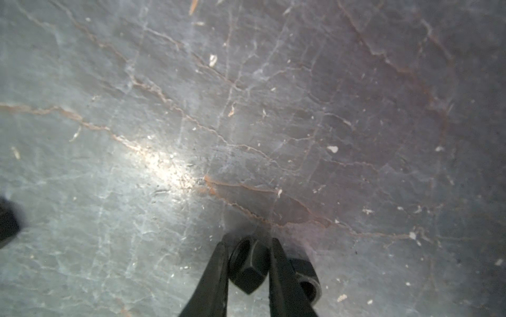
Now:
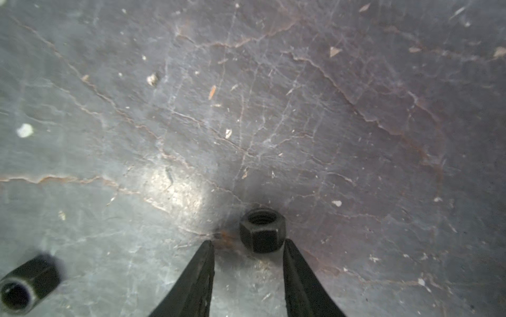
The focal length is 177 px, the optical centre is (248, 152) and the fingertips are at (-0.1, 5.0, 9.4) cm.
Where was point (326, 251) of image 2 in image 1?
[318, 201]
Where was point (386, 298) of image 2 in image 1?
[376, 251]
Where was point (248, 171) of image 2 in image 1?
[235, 108]
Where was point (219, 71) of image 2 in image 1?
out of view
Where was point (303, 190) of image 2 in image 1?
[297, 132]
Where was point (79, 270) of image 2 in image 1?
[41, 217]
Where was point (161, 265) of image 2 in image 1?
[136, 213]
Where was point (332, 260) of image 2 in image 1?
[323, 211]
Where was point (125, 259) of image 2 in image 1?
[95, 205]
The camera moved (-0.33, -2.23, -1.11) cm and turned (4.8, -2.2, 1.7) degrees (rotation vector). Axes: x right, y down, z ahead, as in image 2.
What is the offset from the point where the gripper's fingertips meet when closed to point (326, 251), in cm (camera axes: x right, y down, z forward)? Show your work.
In image 1: (318, 201)
Lens distortion: small, but non-square pixels can throw off triangulation
Depth ~ 10.3 cm
Right of the camera ~ 4.6 cm
Down from the camera ~ 5.4 cm
From the fingertips = (right, down, depth) - fingertips = (4.6, 5.4, 10.3) - (-0.1, 5.0, 9.4) = (4.7, 0.4, 0.9) cm
Is that point where the fingertips would close? maybe
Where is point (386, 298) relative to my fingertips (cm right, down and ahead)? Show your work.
In image 1: (376, 251)
Lens distortion: small, but non-square pixels can throw off triangulation
Depth ~ 10.7 cm
Right of the camera ~ 8.3 cm
Down from the camera ~ 8.3 cm
From the fingertips = (right, down, depth) - fingertips = (8.3, 8.3, 10.7) - (-0.1, 5.0, 9.4) = (8.4, 3.3, 1.3) cm
Is that point where the fingertips would close? no
